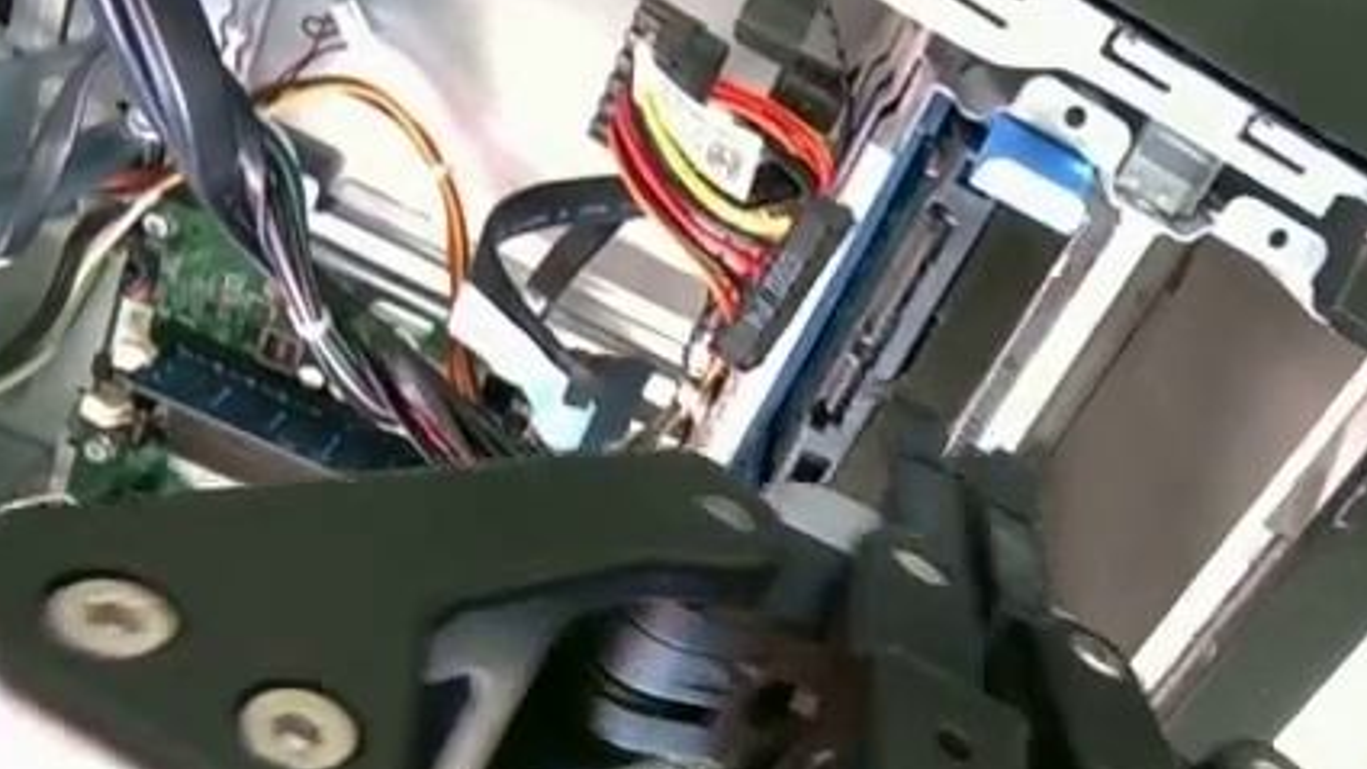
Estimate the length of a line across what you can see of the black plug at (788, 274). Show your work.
Actual size: about 2.5 cm
Edges: (729, 366), (836, 201)
Size in the image = sqrt((836 - 729)^2 + (366 - 201)^2) = 197 px
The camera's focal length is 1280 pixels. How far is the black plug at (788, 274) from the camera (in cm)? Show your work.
Depth = focal length * actual size / size in the image = 1280 * 2.5 / 197 = 16.2 cm
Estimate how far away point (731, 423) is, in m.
0.216
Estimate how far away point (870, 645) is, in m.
0.106
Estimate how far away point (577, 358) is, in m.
0.177
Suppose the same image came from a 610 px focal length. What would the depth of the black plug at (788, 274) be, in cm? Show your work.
Depth = focal length * actual size / size in the image = 610 * 2.5 / 197 = 7.7 cm
